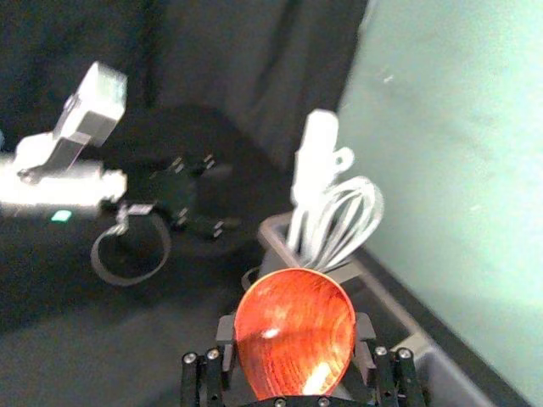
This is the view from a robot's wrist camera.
Is distance camera to the spot at x=438, y=274 smaller than 100 cm? -> yes
Would you say the spot at x=353, y=74 lies more than 200 cm from where the camera is? -> no
Estimate how far from the lens the spot at x=250, y=47 is. I need it in cm. A rough figure will do. Leave out the unit. -> 79
From this vantage point, how far off is the spot at x=225, y=286 in cm? A rough figure will do. Leave out the unit. -> 44
Checking: how far is the spot at x=130, y=281 from my camera right now in cm? A rough figure will do. Leave out the unit. -> 41
